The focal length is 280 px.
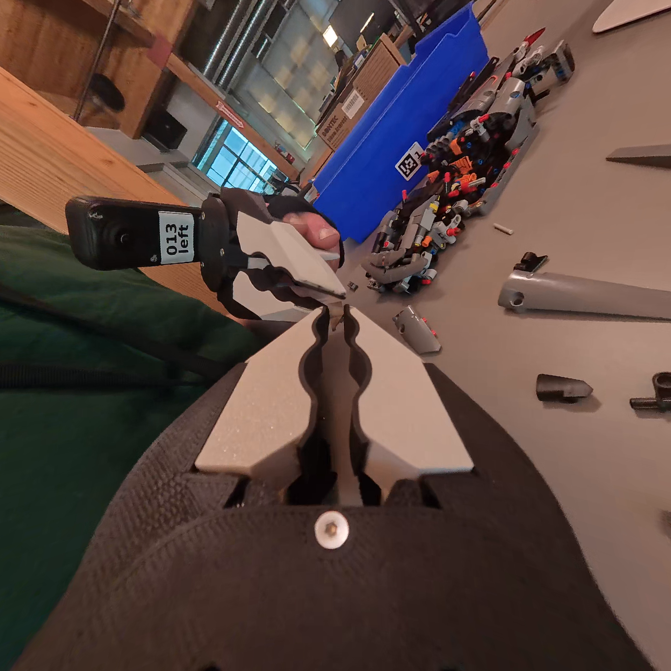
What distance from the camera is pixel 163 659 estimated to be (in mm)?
37

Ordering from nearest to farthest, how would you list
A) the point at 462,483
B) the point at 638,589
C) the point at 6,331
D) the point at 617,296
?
the point at 462,483, the point at 638,589, the point at 617,296, the point at 6,331

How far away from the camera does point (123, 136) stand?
4128mm

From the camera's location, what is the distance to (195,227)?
0.762 feet

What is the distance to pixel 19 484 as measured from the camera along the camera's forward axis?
14.5cm

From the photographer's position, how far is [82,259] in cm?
18.0

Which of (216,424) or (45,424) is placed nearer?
(216,424)

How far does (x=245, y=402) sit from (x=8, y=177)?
2.795ft

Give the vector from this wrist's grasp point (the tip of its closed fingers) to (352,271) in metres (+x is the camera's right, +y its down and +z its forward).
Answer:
(0.027, -0.087, 0.292)

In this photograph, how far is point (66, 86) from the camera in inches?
134.59

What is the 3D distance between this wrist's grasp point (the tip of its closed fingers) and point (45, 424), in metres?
0.190

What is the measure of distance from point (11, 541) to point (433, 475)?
0.195 meters

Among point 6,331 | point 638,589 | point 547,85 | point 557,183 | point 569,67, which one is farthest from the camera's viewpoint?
point 547,85

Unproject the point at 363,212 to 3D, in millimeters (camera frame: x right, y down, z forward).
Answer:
(44, -191, 439)

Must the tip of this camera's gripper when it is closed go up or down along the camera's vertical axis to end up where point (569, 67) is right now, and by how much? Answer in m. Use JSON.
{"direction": "up", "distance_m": 0.244}

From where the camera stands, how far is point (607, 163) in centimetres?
19.3

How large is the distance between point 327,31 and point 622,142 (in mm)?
7017

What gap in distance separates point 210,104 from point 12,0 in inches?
80.34

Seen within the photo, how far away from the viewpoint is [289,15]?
478.0cm

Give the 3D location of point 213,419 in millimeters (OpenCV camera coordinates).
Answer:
(-32, 22, 74)

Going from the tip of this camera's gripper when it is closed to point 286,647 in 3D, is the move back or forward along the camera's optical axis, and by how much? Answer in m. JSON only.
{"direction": "back", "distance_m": 0.115}

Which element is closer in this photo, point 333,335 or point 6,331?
point 6,331

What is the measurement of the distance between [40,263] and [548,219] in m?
0.412

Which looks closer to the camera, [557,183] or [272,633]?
[272,633]

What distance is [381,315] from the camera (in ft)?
1.023

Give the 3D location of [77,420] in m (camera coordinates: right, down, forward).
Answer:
(-0.166, 0.055, 0.181)

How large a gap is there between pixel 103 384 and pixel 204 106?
21.528 feet
